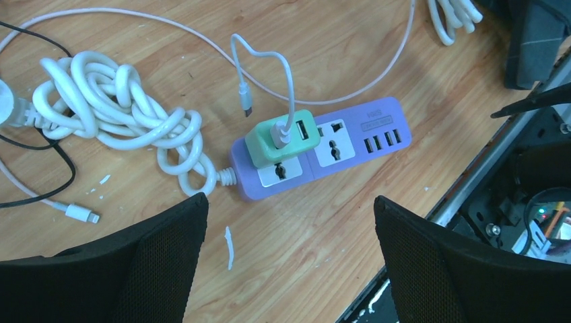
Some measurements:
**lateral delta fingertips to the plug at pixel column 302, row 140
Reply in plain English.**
About 7 mm to the right, I think.

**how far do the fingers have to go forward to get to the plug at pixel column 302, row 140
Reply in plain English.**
47 mm ahead.

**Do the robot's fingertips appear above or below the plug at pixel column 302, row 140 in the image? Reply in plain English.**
In the image, the robot's fingertips are below the plug at pixel column 302, row 140.

